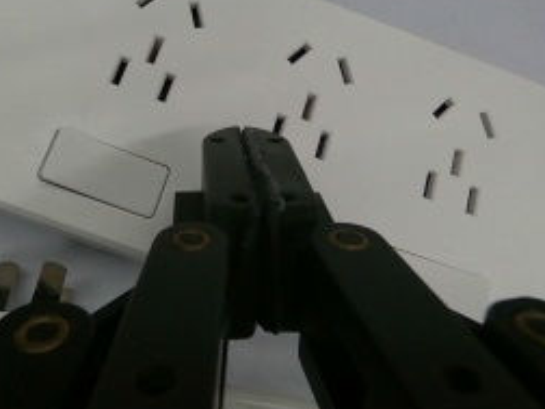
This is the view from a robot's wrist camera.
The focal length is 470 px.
Nudging the power strip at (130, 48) so it sits further from the image's vertical centre line means moving it which way, left or right?

left

In top-left-origin pixel coordinates, is the y of the power strip minus the y of the white switch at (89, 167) negative or positive?

negative

